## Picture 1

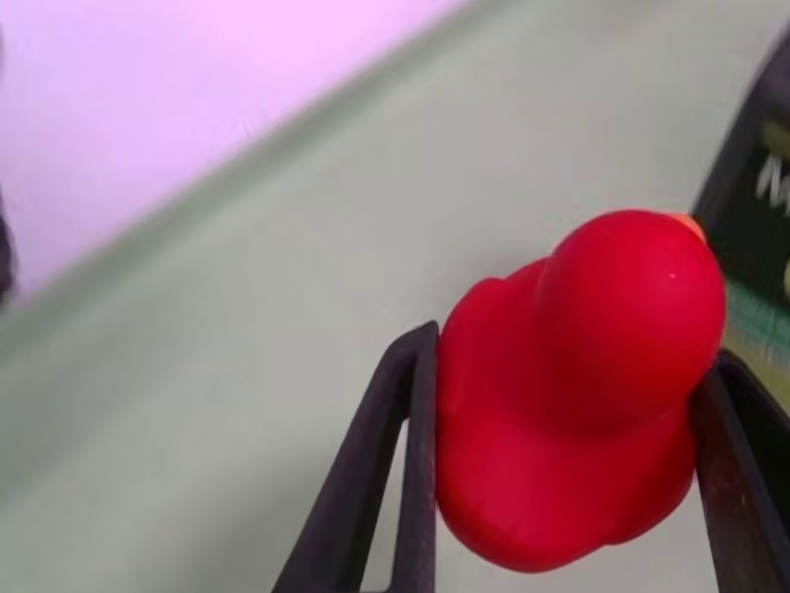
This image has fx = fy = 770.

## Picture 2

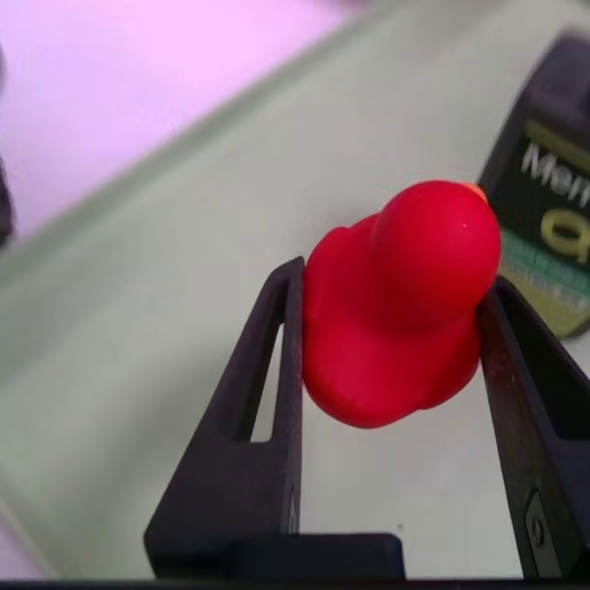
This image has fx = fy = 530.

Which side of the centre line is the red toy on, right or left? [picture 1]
Right

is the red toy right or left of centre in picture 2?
Right

